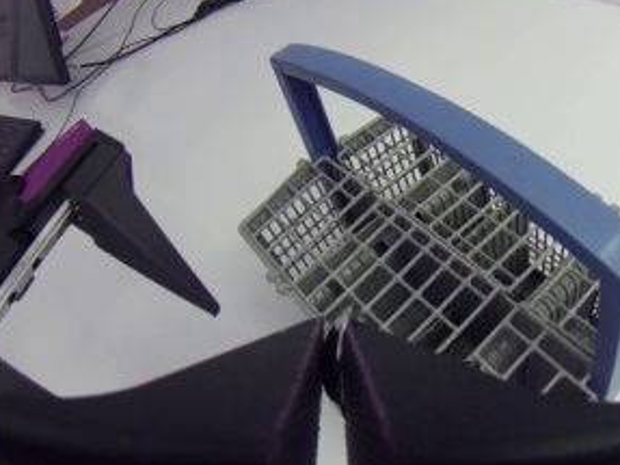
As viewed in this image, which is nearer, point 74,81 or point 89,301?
point 89,301

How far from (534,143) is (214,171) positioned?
1.136 feet

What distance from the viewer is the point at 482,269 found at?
0.23 m

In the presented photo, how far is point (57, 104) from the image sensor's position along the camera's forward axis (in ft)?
2.99

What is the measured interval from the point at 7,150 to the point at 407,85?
0.89m

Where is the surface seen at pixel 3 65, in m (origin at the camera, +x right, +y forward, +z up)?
(-0.789, 1.023, 0.406)

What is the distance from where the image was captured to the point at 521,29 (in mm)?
526

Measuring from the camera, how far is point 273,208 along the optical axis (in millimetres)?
302

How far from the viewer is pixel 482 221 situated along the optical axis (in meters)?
0.25

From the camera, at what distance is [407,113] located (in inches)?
6.54

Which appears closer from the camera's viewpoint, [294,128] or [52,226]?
[52,226]

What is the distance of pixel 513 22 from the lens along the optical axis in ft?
1.78

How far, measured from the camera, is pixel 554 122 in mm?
422

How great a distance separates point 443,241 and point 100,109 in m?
0.74

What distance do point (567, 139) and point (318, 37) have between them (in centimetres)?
40.1

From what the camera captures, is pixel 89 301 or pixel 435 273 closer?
pixel 435 273

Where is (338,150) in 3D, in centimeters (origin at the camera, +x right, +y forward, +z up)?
(1.8, 31.1, 5.3)

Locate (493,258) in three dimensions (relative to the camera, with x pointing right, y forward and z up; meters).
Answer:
(0.091, 0.232, -0.014)

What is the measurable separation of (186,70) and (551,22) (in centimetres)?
55.8

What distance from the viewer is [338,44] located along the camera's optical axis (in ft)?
2.10

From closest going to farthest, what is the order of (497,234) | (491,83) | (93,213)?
(93,213)
(497,234)
(491,83)

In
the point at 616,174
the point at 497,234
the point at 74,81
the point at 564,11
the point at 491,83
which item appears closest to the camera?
the point at 497,234

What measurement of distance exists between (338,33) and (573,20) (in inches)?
12.90
